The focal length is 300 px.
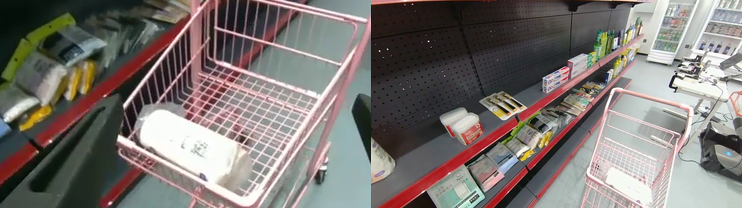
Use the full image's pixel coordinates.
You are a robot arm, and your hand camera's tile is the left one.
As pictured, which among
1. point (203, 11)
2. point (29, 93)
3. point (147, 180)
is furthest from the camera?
point (147, 180)

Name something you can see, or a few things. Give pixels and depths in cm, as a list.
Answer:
- white soft pack [196, 145]: 48.7 cm

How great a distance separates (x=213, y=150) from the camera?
47.6cm

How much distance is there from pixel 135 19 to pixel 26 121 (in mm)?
486

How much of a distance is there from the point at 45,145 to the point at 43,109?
0.11 meters

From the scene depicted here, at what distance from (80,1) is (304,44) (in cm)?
119.3

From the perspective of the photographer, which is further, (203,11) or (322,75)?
(322,75)

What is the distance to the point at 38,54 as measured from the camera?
3.143 feet

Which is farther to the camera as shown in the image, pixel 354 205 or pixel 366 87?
pixel 366 87

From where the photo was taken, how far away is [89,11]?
1130 millimetres

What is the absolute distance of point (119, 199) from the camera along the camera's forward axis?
4.005 feet

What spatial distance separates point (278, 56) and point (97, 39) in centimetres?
105.2

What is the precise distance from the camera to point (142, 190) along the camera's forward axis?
4.074ft

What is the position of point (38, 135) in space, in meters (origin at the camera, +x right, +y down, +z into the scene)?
(-0.417, 0.090, 0.885)

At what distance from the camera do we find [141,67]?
103.7cm

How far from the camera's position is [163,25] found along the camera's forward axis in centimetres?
109.5

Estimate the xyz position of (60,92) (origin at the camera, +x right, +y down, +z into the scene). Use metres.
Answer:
(-0.371, -0.034, 0.927)

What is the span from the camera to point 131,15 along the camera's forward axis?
115.4 cm
